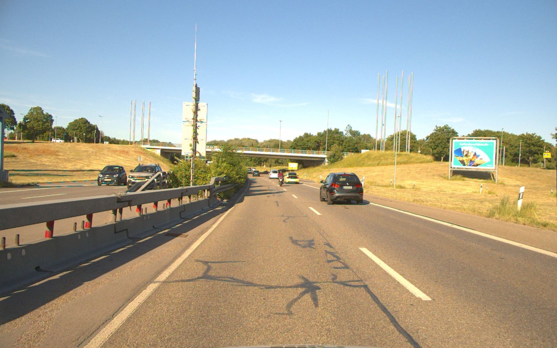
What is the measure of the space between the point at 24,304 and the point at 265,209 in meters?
14.6

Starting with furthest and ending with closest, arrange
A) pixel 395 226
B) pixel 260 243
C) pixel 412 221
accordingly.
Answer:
pixel 412 221
pixel 395 226
pixel 260 243

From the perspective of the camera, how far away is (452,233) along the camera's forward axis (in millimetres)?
12063

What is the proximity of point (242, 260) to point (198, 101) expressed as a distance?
18.7m

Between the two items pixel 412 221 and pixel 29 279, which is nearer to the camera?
pixel 29 279

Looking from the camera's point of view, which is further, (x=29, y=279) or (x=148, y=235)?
(x=148, y=235)

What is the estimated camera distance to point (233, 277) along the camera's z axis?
265 inches

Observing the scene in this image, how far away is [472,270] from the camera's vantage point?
7452 millimetres

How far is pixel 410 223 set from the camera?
564 inches

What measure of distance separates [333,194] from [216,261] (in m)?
14.6

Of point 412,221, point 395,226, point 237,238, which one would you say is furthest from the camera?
point 412,221

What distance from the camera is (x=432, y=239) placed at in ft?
35.6

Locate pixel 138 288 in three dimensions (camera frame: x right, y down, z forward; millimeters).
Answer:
(-1874, 1455, 6089)

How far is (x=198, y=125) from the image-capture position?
25.5m

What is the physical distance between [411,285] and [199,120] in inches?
810

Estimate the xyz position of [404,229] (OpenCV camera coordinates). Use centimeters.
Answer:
(328, 151, 1264)

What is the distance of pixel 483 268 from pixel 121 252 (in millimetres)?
6183

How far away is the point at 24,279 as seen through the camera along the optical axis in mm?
5928

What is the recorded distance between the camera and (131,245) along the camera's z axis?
908cm

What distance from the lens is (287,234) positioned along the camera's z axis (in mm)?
11637

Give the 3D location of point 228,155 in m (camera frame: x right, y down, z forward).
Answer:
(-4.04, -1.10, 34.75)

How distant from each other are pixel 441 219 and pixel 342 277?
969cm

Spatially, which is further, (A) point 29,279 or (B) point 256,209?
(B) point 256,209
